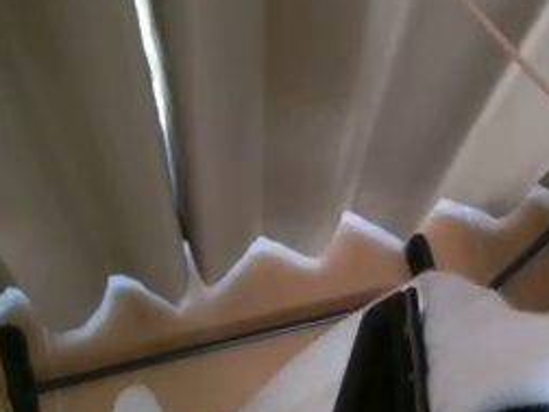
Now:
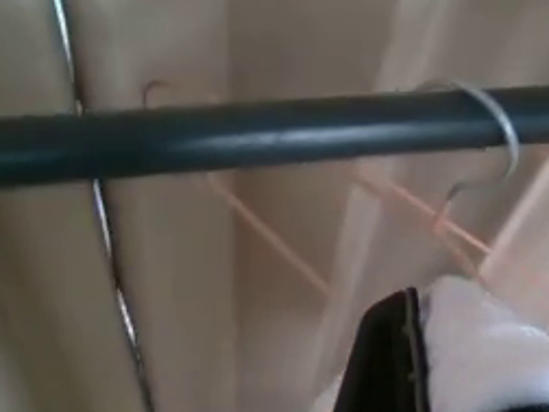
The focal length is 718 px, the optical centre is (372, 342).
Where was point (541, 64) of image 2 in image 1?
out of view
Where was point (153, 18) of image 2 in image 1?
out of view
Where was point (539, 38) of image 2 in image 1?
out of view
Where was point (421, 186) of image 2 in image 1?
out of view
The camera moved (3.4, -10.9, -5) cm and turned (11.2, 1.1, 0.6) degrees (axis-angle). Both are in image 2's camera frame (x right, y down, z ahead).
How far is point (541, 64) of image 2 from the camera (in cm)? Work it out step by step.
In image 1: out of view, so can't triangulate
Depth ≈ 57.8 cm
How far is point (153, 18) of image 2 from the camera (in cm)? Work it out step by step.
In image 1: out of view, so can't triangulate
Depth ≈ 43.0 cm
